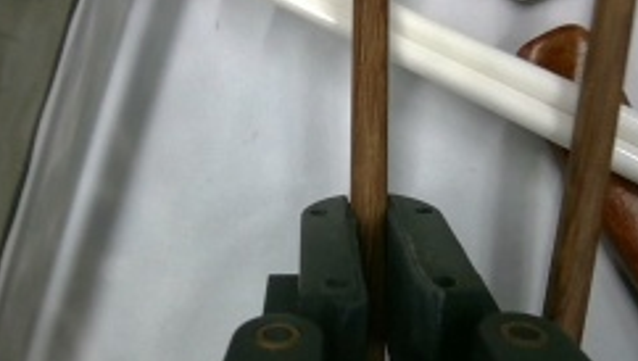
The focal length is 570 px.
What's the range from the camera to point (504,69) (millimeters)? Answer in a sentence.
From where the picture was taken, point (504,69) is about 107mm away.
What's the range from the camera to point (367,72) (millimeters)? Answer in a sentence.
From where the picture was taken, point (367,72) is about 93mm away.
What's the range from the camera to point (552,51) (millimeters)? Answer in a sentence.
From where the picture was taken, point (552,51) is about 109mm away.
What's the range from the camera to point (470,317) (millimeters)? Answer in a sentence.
From where the picture was taken, point (470,317) is about 72mm away.
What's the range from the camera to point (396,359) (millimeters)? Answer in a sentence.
From where the picture was taken, point (396,359) is about 86mm away.
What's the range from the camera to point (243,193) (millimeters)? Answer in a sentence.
From where the picture was taken, point (243,193) is about 119mm away.
